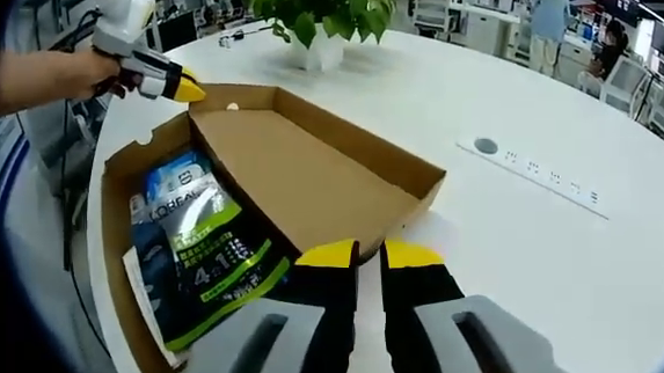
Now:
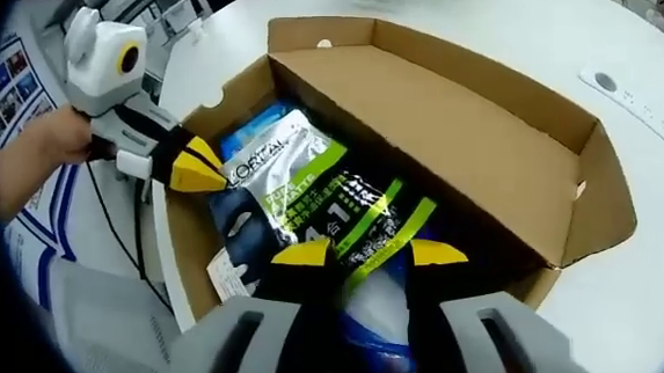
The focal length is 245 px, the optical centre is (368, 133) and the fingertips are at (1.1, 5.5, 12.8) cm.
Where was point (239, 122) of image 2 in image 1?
[161, 161]
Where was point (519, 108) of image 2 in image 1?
[376, 166]
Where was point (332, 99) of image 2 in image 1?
[223, 163]
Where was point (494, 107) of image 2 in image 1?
[355, 165]
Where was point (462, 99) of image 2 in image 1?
[328, 158]
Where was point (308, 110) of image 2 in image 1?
[213, 165]
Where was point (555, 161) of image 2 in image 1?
[389, 205]
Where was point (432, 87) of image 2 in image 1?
[306, 149]
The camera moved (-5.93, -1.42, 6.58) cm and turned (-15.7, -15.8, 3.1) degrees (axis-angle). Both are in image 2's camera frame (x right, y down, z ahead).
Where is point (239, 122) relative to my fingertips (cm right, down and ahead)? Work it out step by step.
Match in image 1: (161, 161)
Lens distortion: too large to triangulate
Estimated depth ≈ 24.7 cm
Right of the camera ≈ -14.5 cm
Down from the camera ≈ -1.3 cm
From the fingertips = (right, down, depth) − fingertips = (-14.5, -1.3, 24.7) − (1.1, 5.5, 12.8) = (-15.6, -6.8, 11.9) cm
Between the fingers? no
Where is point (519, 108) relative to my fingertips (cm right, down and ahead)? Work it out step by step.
Match in image 1: (376, 166)
Lens distortion: too large to triangulate
Estimated depth ≈ 20.0 cm
Right of the camera ≈ 14.3 cm
Down from the camera ≈ -2.4 cm
From the fingertips = (right, down, depth) − fingertips = (14.3, -2.4, 20.0) − (1.1, 5.5, 12.8) = (13.2, -7.9, 7.2) cm
Between the fingers? no
